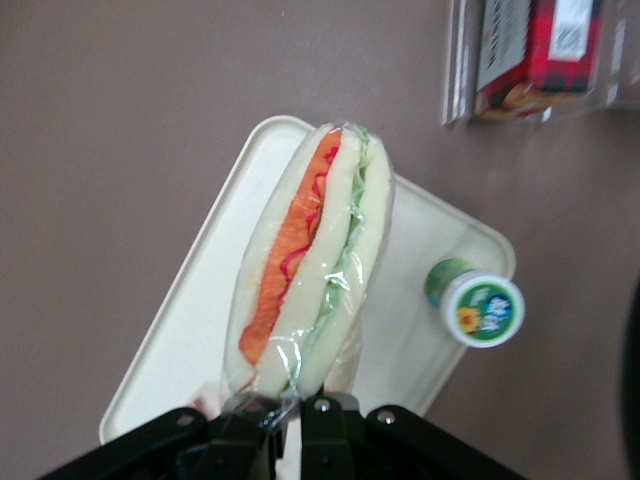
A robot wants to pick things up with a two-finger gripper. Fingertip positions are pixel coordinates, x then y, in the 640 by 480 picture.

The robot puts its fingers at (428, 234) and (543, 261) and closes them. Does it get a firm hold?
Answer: No

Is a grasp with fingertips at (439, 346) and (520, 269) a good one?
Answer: Yes

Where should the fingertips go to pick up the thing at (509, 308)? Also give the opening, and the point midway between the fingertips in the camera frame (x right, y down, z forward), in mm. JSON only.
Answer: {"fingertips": [[438, 336], [504, 263]], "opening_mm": 75, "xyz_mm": [114, 46, 299]}

